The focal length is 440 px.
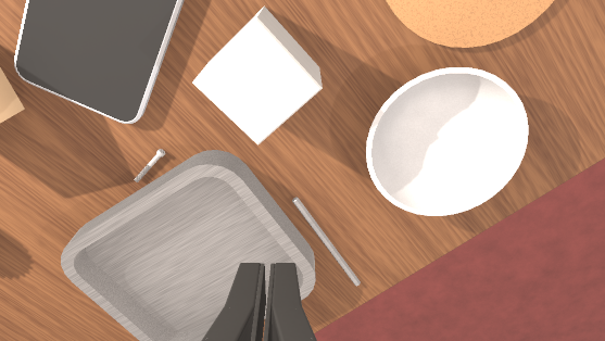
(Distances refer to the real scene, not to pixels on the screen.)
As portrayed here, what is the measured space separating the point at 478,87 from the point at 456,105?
0.017 metres

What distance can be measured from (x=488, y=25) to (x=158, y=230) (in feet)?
0.752

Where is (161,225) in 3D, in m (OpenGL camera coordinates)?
(-0.090, -0.035, -0.286)

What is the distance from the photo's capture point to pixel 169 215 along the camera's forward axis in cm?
28.3

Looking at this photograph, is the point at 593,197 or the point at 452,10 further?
the point at 593,197

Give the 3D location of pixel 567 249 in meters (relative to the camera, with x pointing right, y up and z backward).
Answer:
(0.776, -0.231, -1.279)

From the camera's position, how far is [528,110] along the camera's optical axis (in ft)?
0.836

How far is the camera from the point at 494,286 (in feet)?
4.399

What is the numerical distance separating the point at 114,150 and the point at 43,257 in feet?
0.330

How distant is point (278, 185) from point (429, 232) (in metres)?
0.106

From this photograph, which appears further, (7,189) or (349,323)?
(349,323)

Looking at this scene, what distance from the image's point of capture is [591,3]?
0.229 m

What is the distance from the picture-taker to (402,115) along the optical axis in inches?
9.89

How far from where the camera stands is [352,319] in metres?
1.401

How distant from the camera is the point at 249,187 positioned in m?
0.256

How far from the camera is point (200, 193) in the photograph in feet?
0.906

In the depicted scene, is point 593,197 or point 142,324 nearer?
point 142,324
